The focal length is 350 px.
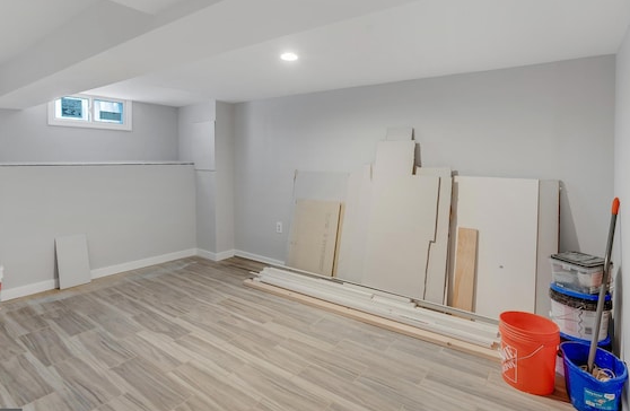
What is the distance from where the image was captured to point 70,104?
4.36 m

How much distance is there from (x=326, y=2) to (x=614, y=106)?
2431 millimetres

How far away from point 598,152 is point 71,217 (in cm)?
507

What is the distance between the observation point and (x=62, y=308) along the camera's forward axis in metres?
3.33

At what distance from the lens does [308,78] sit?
350 centimetres

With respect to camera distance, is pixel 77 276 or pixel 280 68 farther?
pixel 77 276

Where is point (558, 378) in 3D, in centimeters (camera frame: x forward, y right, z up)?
(239, 159, -113)

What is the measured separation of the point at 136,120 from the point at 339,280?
3581 millimetres

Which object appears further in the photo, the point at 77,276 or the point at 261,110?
the point at 261,110

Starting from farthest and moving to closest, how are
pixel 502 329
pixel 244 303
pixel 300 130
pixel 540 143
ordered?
pixel 300 130
pixel 244 303
pixel 540 143
pixel 502 329

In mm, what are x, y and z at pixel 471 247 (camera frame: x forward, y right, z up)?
(3175, 1377, -371)

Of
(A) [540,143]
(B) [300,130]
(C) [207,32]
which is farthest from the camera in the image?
(B) [300,130]

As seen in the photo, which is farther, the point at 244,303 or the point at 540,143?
the point at 244,303

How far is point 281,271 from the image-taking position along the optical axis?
165 inches

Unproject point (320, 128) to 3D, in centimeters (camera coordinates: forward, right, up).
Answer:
(420, 6, 92)

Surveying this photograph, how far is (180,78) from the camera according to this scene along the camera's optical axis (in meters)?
3.50

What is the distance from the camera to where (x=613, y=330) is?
2.42 m

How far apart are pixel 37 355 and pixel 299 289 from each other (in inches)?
86.6

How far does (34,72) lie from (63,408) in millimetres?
2413

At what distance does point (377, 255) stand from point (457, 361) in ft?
4.23

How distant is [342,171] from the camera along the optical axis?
4.09 metres

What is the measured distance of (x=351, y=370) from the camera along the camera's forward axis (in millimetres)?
2439

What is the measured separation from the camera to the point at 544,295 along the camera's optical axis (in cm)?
288
